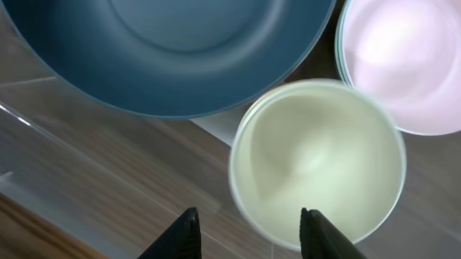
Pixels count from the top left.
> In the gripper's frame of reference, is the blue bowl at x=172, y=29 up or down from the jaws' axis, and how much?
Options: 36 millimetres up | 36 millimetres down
36 millimetres up
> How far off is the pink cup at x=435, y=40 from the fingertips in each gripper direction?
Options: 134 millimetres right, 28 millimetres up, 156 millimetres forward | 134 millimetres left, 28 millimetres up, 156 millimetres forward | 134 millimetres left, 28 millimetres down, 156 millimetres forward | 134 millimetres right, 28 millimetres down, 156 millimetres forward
134 millimetres right, 28 millimetres up, 156 millimetres forward
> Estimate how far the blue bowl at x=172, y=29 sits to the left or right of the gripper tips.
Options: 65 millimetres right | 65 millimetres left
65 millimetres left
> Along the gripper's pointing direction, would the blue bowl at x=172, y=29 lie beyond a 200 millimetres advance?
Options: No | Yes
No
